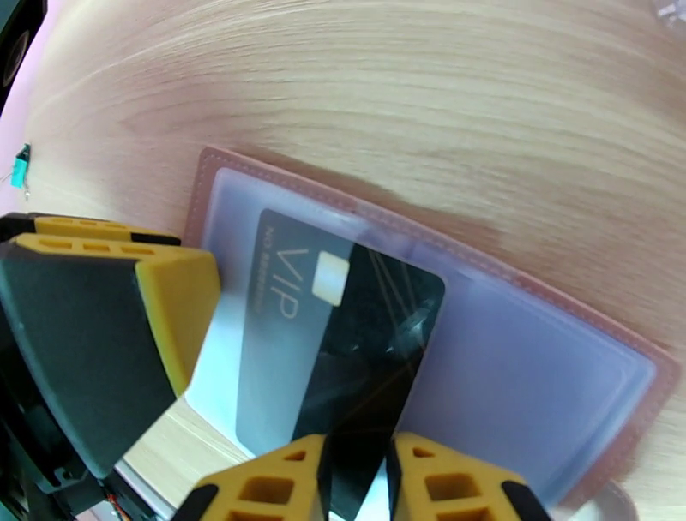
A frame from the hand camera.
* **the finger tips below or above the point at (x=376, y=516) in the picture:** Above.
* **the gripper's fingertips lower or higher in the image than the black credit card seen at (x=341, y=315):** Lower.
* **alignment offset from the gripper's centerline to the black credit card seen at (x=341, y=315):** 0.2 inches left, then 1.3 inches up.
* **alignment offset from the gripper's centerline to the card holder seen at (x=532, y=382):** 1.7 inches right, then 0.9 inches up.
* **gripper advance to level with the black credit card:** 0.7 inches.
